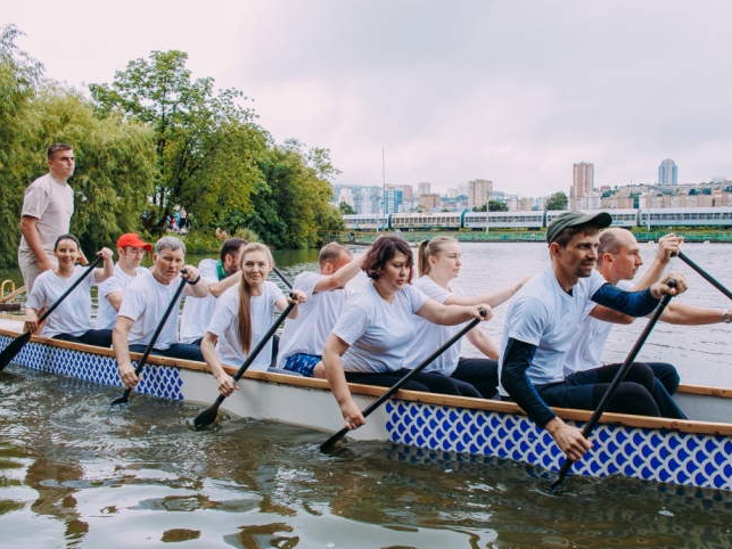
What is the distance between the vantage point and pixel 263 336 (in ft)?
18.0

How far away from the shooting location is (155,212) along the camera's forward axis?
113 ft

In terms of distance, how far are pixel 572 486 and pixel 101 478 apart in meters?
2.78

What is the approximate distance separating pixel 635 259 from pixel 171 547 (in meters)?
3.34

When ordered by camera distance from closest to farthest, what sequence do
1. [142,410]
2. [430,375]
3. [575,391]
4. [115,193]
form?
[575,391] < [430,375] < [142,410] < [115,193]

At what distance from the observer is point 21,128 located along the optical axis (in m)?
19.1

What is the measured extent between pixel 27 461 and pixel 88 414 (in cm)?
126

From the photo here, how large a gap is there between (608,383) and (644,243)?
67057 mm

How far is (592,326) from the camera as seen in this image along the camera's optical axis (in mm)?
4518

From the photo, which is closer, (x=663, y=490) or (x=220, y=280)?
(x=663, y=490)

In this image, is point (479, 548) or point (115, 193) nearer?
point (479, 548)

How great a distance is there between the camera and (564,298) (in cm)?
383

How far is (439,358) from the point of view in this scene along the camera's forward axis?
4.86 metres

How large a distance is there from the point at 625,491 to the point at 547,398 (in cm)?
64

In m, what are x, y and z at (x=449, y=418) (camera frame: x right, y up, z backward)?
(0.52, -0.91, -4.24)

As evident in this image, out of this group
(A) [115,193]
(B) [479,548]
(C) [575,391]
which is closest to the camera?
(B) [479,548]

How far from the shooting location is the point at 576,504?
3.68 metres

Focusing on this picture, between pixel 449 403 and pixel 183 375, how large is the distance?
2633mm

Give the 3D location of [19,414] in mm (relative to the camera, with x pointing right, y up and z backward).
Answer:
(-2899, -1168, -5514)

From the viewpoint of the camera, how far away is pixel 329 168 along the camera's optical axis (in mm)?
55816

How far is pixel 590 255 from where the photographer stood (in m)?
3.63

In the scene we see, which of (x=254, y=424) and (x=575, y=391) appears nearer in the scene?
(x=575, y=391)

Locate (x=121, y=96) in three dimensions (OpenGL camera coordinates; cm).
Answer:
(-1229, 894, -3336)
